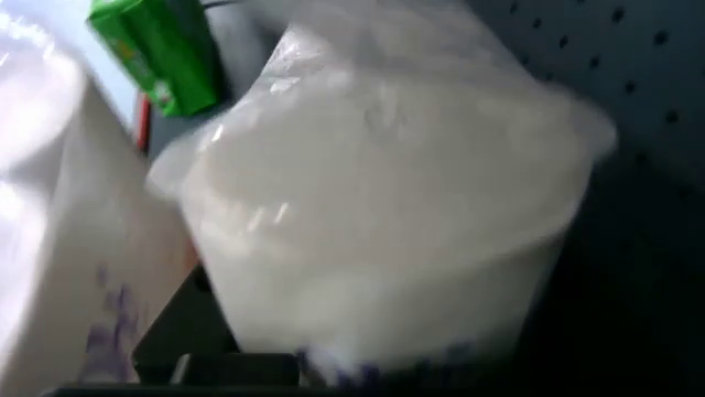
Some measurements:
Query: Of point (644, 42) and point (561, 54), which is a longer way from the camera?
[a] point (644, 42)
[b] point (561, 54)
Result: b
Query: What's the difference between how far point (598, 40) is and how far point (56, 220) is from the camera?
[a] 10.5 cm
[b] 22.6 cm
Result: a
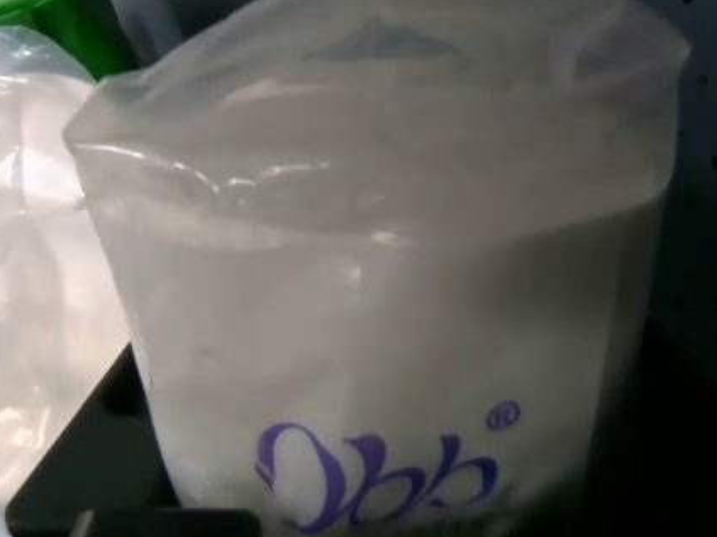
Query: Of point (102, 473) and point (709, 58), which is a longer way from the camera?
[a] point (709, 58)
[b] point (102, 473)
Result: a
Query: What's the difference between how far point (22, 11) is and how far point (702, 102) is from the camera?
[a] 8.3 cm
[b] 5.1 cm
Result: a
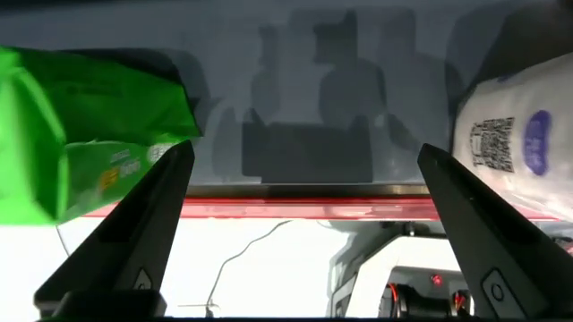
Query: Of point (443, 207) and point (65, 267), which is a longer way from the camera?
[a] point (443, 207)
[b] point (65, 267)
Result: a
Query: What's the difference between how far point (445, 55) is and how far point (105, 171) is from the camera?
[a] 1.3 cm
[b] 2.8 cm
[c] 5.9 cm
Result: c
